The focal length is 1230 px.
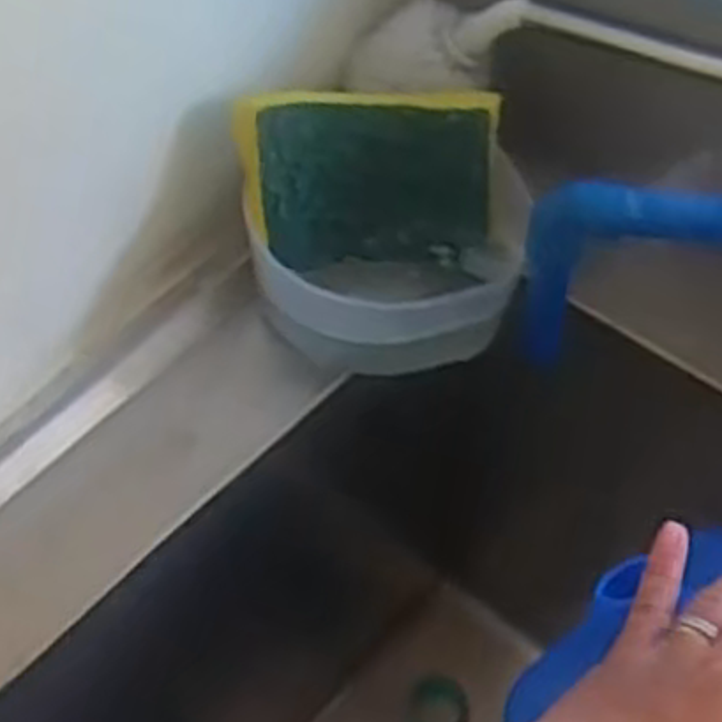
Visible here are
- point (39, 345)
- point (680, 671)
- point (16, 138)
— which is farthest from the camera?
point (39, 345)

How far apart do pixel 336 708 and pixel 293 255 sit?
456 millimetres

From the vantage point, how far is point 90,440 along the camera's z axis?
24.62 inches

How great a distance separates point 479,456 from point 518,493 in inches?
1.67

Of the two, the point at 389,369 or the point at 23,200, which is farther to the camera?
the point at 389,369

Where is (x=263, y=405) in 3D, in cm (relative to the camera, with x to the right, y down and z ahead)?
(-5.2, 2.4, 66.1)

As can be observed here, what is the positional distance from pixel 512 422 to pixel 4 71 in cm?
51.4

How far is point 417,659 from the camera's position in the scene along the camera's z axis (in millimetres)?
977

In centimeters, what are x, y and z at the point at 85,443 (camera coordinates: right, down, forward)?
(-14.1, 4.3, 62.4)

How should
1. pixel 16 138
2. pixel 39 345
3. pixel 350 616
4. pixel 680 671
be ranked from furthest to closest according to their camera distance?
pixel 350 616 > pixel 39 345 > pixel 16 138 > pixel 680 671

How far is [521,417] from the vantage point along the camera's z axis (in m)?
0.93

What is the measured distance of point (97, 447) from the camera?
0.63 meters

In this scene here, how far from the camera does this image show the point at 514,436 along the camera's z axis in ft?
3.09

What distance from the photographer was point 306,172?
25.06 inches

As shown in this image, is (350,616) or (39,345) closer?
(39,345)

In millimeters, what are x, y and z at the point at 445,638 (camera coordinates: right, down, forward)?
(66, 219, 980)

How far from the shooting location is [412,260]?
2.188 feet

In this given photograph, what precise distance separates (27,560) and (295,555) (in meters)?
0.33

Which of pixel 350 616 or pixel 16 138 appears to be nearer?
pixel 16 138

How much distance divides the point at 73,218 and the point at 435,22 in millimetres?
233

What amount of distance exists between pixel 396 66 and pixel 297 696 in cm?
49.1

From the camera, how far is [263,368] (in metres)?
0.67

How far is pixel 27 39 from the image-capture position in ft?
1.76
